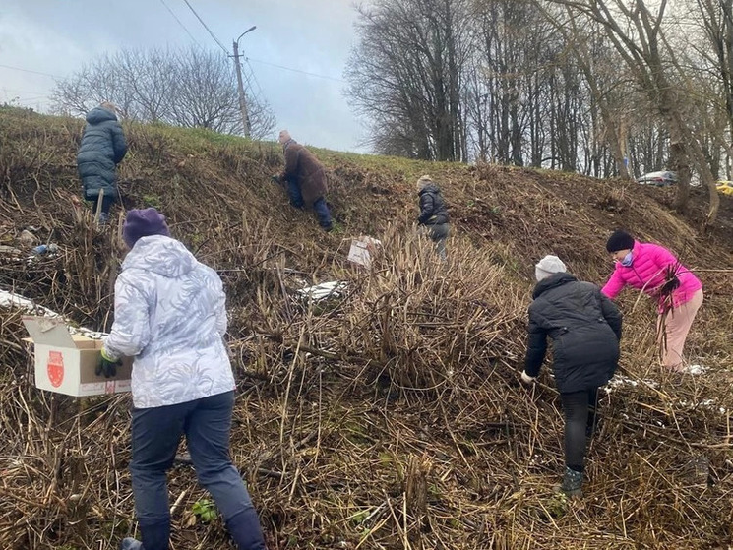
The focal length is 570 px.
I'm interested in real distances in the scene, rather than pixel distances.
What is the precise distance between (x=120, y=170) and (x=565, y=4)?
10.6 meters

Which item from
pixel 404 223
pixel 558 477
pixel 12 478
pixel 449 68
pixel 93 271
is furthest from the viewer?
pixel 449 68

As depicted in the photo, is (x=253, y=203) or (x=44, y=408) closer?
(x=44, y=408)

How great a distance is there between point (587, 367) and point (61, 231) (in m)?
4.53

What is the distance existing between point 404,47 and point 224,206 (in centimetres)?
2142

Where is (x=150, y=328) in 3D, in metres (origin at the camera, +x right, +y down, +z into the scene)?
(-0.91, 0.22, 2.38)

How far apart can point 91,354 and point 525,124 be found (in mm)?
27494

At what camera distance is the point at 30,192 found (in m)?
6.38

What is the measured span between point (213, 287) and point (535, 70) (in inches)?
491

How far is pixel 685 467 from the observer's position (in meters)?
3.36

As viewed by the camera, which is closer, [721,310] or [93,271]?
[93,271]

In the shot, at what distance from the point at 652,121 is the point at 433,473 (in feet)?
44.1

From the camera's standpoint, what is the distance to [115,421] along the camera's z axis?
353 centimetres

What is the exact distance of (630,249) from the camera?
15.3ft

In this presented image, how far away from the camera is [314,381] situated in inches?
156

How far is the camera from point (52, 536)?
2698 millimetres

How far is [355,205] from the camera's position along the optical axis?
364 inches

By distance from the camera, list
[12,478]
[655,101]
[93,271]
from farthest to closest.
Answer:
[655,101] → [93,271] → [12,478]

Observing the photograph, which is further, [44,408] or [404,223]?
[404,223]

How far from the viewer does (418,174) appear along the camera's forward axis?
12110 millimetres

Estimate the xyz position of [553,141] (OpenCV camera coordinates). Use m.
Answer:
(9.01, -6.45, 27.43)

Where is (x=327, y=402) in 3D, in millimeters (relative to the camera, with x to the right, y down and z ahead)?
(-267, 866, 3849)

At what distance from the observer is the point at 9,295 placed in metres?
4.20
